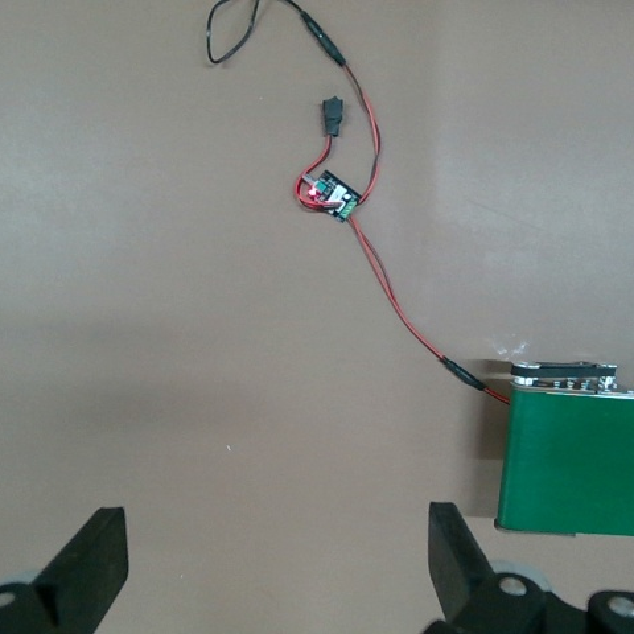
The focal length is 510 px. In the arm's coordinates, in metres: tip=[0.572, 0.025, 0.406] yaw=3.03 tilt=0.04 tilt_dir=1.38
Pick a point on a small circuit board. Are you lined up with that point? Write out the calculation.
Small circuit board: at (328, 190)
Going straight down, the gripper lands at: (305, 329)
Error right in the picture: about 0.026 m
Error up in the picture: about 0.151 m
Picture right, in the arm's axes = (cos(yaw), sin(yaw)) = (cos(3.03), sin(3.03)) = (-0.994, 0.111)
Picture up, in the arm's axes = (-sin(yaw), cos(yaw)) = (-0.111, -0.994)
Move = error right * picture right + error up * picture up = 0.026 * (-0.994, 0.111) + 0.151 * (-0.111, -0.994) = (-0.043, -0.147) m
Target = tip + move = (0.572, 0.025) + (-0.043, -0.147) = (0.529, -0.122) m
Length of the move = sqrt((-0.043)^2 + (-0.147)^2) = 0.153 m
Lined up (within 0.02 m)? 0.153 >= 0.02, so no
